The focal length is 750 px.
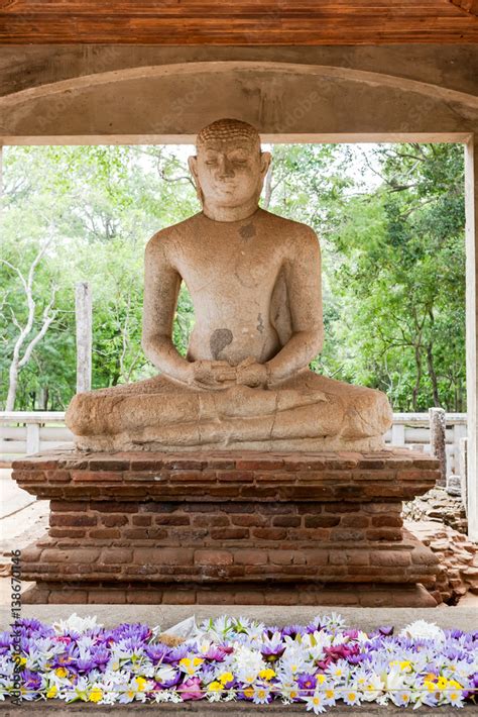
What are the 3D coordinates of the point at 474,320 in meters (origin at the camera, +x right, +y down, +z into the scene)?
(1.99, -0.32, 6.29)

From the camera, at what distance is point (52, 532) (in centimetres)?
391

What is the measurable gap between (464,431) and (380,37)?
556 cm

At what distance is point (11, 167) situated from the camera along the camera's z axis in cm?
1592

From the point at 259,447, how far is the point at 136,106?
139 inches

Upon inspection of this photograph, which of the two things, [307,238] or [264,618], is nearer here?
[264,618]

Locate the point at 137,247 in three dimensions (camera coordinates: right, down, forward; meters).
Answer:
(-2.00, -2.18, 14.69)

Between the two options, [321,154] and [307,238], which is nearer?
[307,238]

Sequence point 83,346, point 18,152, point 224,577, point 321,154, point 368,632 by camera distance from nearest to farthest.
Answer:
1. point 368,632
2. point 224,577
3. point 83,346
4. point 321,154
5. point 18,152

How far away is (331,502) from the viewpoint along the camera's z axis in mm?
3861

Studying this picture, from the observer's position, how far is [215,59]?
5.98 m

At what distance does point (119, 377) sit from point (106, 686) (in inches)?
533

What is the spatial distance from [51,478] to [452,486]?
5.42 metres

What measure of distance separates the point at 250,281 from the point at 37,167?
12.2 metres

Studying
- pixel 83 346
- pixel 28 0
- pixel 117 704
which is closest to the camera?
pixel 117 704

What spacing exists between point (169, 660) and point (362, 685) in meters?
0.59

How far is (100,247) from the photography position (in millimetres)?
15094

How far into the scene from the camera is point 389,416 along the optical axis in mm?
4223

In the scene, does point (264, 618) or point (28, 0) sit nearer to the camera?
point (264, 618)

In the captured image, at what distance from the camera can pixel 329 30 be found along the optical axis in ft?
19.0

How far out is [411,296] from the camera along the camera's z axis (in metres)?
12.3

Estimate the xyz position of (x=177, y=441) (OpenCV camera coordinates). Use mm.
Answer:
(-336, 459, 4109)

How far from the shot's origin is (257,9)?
547 centimetres
